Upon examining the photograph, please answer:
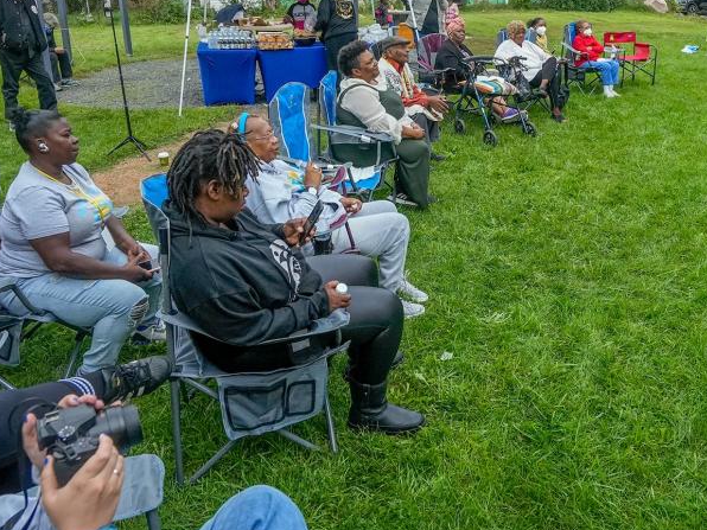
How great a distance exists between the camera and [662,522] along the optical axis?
8.16ft

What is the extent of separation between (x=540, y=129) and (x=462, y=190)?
248cm

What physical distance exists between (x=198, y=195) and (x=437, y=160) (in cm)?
470

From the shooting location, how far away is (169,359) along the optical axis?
3034 mm

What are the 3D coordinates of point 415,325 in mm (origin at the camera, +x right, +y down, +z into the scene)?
(323, 309, 4053)

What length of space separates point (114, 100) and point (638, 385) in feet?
28.9

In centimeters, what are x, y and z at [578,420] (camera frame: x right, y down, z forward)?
(90, 62, 310)

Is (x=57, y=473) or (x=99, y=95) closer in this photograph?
(x=57, y=473)

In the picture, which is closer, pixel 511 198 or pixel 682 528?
pixel 682 528

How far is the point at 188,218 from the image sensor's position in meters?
2.79

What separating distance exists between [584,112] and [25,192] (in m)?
7.24

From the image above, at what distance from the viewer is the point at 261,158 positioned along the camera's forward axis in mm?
4256

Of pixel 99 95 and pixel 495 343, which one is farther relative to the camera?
pixel 99 95

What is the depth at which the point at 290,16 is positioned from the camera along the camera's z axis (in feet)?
43.3

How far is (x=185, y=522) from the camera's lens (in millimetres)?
2724

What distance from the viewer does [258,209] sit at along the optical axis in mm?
3973

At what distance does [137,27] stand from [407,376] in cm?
2309

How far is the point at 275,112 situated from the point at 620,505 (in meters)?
3.71

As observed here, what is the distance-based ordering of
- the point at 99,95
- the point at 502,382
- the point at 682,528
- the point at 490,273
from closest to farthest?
the point at 682,528, the point at 502,382, the point at 490,273, the point at 99,95

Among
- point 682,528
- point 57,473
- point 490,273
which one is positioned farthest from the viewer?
point 490,273

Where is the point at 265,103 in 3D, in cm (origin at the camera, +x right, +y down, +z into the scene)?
(-108, -201, 1028)

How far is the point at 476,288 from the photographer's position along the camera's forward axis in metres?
4.43

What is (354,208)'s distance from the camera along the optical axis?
4.31 meters
